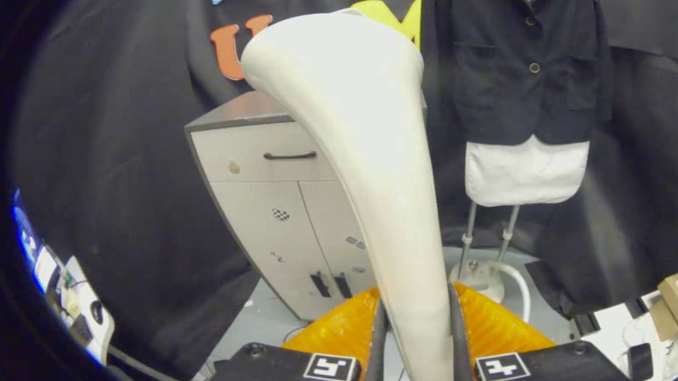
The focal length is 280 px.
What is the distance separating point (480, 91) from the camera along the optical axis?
281 millimetres

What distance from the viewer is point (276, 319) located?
487 millimetres

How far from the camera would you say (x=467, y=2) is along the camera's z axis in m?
0.220

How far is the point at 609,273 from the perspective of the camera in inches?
12.58

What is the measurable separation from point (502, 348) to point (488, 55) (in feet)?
1.125

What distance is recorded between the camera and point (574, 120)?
247 mm

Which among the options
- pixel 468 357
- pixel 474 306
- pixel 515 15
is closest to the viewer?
pixel 468 357

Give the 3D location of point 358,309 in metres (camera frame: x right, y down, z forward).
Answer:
(0.005, 0.060, 0.112)

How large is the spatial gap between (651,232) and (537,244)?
0.903 ft

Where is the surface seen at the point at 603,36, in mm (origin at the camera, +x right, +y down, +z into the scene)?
(345, -256, 184)

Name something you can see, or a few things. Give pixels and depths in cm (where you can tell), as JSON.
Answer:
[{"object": "grey cabinet", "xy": [280, 205]}, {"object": "white garment steamer", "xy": [365, 145]}, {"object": "white shirt", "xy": [526, 171]}, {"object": "dark jacket", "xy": [515, 43], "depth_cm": 23.6}]

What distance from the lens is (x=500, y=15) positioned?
217 millimetres

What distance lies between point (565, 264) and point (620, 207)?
0.609ft

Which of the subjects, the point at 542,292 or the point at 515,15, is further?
the point at 542,292

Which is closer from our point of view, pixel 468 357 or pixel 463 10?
pixel 468 357

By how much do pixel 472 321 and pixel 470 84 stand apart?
1.010 feet

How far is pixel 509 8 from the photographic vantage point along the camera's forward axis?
206mm

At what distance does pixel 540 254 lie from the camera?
0.459 m
